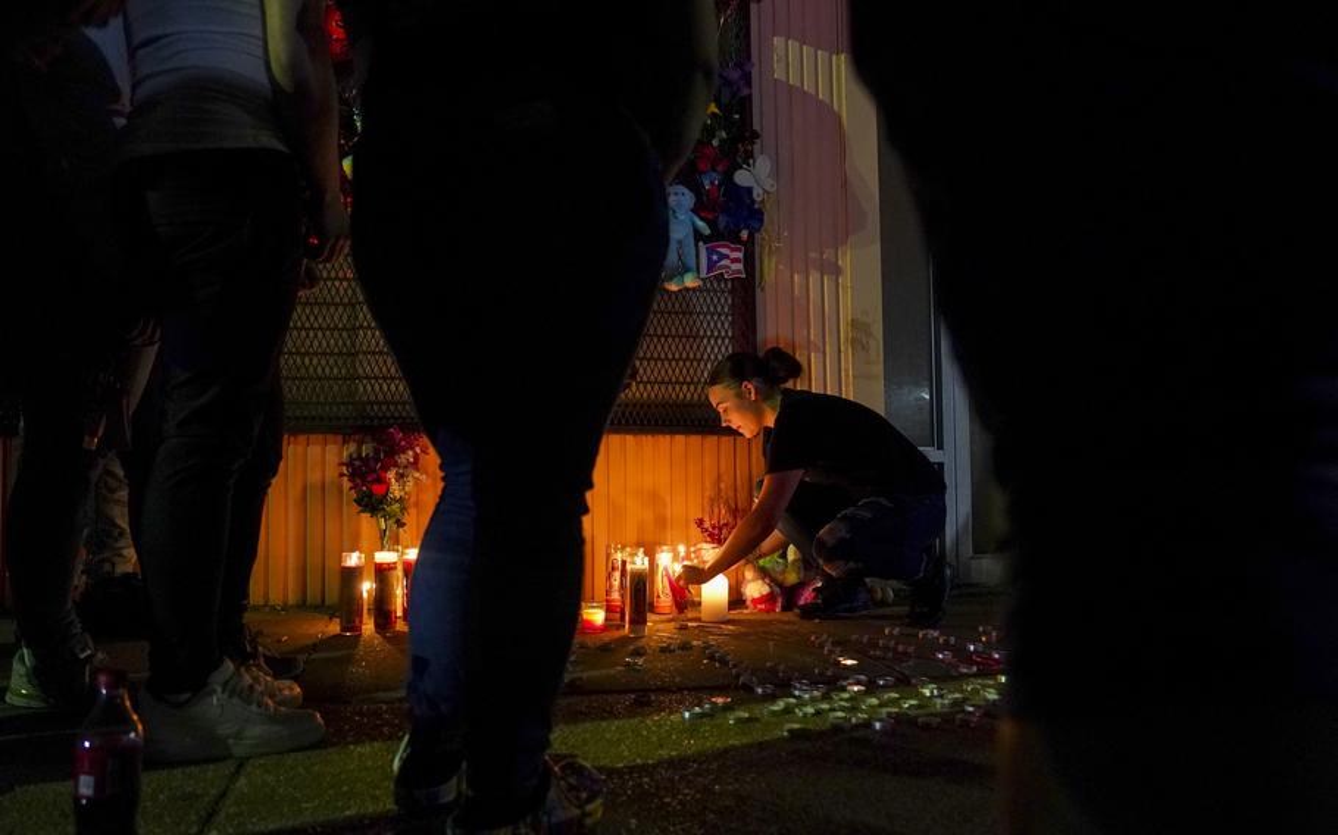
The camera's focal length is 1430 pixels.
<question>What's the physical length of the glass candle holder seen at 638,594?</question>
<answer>0.7 feet</answer>
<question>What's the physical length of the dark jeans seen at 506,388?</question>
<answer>2.9 feet</answer>
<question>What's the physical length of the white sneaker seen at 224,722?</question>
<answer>0.9 feet</answer>
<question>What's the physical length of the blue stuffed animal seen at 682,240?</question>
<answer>1.0 feet</answer>
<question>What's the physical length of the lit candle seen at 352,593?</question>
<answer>0.6 feet</answer>
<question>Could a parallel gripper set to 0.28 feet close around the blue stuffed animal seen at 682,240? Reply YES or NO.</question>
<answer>NO</answer>
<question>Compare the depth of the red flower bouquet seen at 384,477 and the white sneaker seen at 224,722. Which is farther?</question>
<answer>the red flower bouquet</answer>
